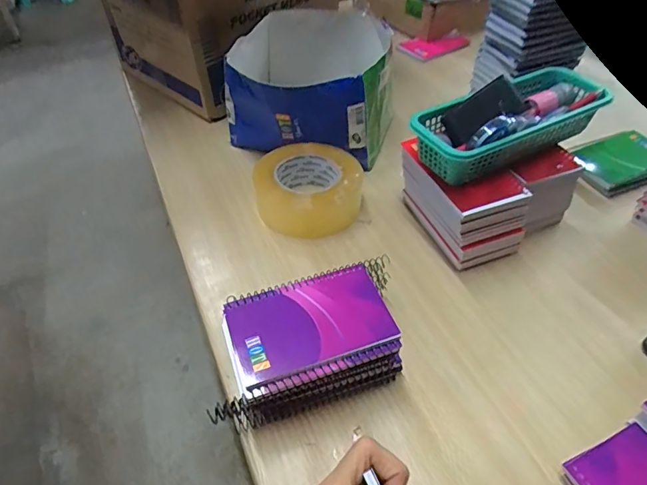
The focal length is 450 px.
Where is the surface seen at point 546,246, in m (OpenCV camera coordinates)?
(0.270, 0.005, 0.543)

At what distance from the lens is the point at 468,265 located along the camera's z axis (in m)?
0.51

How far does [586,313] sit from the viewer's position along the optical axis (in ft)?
1.55

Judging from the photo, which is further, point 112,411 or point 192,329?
point 192,329

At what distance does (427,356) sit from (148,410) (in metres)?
1.21

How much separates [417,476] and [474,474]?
4.7 centimetres

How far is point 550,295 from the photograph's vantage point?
0.49 meters

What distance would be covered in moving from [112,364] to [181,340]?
10.83 inches

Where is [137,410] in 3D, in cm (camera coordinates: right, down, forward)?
(-57.8, 52.0, 139.5)

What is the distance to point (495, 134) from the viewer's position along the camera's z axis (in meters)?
0.43

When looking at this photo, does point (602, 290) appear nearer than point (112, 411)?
Yes

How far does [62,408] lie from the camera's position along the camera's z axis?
63.73 inches

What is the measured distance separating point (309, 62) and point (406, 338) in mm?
502

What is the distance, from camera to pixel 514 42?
0.67 meters

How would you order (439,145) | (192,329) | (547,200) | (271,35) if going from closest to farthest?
(439,145) < (547,200) < (271,35) < (192,329)

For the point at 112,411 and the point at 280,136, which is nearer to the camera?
the point at 280,136

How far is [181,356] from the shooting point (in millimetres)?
1504

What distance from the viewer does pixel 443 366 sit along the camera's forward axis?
433 mm

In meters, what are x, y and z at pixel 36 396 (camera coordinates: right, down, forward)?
(-1.032, 0.555, 1.617)

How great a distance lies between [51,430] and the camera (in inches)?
59.62

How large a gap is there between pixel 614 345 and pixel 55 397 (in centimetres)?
179.0

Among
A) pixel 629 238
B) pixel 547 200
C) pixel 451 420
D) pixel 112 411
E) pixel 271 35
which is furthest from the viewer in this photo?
pixel 112 411

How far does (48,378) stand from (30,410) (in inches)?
4.60
